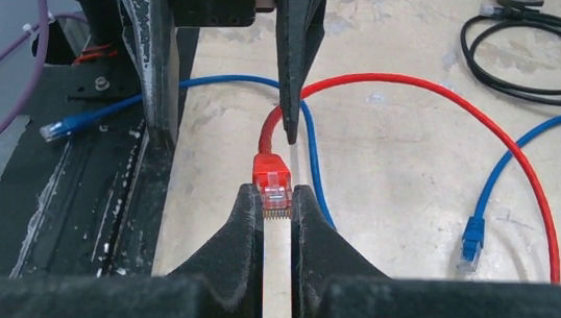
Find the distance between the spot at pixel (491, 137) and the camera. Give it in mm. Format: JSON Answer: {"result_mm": 385}
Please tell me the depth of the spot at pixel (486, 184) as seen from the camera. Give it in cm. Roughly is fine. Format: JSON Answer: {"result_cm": 35}
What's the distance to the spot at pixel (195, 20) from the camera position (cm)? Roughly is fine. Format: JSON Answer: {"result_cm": 21}
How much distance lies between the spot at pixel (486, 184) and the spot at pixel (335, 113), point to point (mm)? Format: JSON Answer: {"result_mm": 141}
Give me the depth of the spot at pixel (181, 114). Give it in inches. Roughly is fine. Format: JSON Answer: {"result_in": 17}
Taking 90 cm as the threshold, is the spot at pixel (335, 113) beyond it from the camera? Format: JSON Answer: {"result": false}
